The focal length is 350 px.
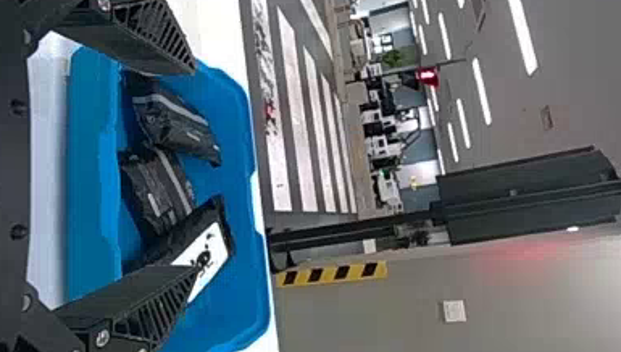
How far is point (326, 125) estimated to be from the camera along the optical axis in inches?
201.06

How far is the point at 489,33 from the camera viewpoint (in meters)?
5.20

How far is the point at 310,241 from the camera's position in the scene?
2532 mm

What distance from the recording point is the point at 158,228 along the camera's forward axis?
0.35 meters

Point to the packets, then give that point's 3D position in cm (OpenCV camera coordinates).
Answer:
(178, 129), at (-13.6, -4.8, 36.4)

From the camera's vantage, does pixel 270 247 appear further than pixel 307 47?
No

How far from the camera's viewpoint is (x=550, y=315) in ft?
6.60

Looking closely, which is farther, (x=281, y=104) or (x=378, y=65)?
(x=378, y=65)

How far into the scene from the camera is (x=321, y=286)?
2.42m

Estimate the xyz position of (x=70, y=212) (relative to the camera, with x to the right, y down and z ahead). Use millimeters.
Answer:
(-188, 28, 280)

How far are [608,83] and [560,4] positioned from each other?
38.89 inches

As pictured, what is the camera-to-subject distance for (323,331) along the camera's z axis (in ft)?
7.79

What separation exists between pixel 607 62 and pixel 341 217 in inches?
138.28

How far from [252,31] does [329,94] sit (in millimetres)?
3092

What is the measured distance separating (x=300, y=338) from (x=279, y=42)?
273.6cm

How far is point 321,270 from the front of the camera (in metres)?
2.44

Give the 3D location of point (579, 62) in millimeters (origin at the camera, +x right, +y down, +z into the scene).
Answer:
(2418, -1022, 3005)

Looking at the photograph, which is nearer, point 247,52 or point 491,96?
point 247,52
